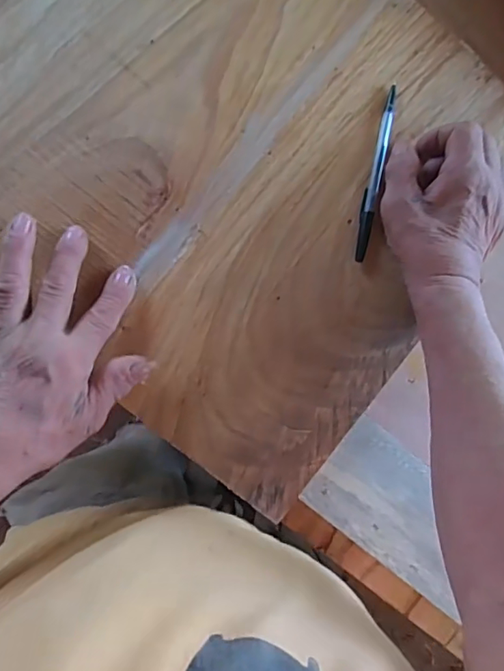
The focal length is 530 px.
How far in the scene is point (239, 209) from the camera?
434 mm

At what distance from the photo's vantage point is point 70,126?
417 mm

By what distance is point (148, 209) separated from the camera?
1.397 feet

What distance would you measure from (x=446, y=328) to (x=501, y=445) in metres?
0.09

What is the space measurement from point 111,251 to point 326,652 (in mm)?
311

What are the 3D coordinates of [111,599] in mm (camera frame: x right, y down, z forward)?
(-71, 133, 267)

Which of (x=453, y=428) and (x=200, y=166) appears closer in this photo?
(x=453, y=428)

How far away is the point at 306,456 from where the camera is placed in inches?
17.37

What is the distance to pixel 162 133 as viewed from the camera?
42.6cm

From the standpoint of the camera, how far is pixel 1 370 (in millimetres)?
355

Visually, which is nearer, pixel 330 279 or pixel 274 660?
pixel 274 660

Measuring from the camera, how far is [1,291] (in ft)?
1.20

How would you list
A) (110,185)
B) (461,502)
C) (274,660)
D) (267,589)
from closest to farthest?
(274,660)
(267,589)
(461,502)
(110,185)

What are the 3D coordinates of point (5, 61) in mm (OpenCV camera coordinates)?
(-191, -212, 411)

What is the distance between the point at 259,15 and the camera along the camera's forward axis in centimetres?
43.5

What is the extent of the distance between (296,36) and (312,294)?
21.4cm

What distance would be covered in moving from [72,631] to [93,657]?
2.2cm

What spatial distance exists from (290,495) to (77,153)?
32.5cm

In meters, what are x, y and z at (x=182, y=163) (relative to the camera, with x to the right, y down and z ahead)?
(-0.056, -0.138, 0.427)

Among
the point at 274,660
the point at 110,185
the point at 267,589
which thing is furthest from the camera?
the point at 110,185

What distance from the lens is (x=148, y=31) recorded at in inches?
16.71

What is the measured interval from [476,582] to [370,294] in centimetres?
22.7

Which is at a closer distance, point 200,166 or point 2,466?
point 2,466
